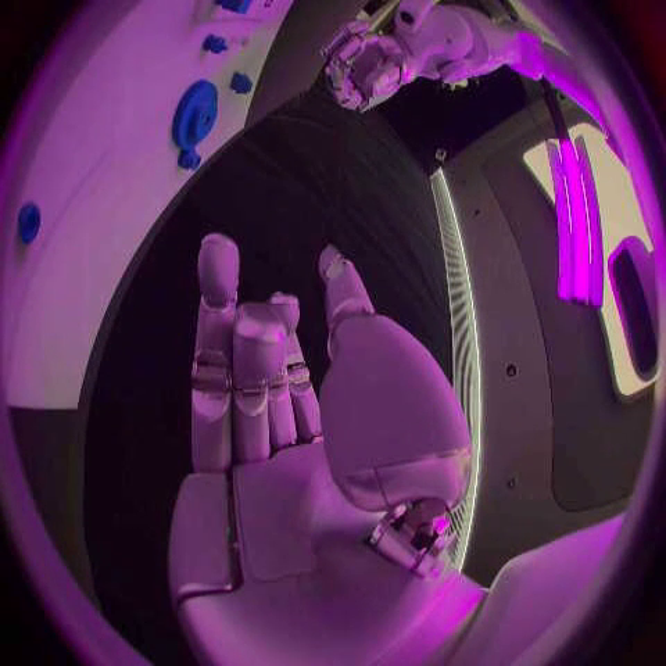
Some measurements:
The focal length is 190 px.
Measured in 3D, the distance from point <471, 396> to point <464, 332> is 424 millimeters.
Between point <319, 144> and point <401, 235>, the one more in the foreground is point <319, 144>.
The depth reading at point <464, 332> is 1309 millimeters.
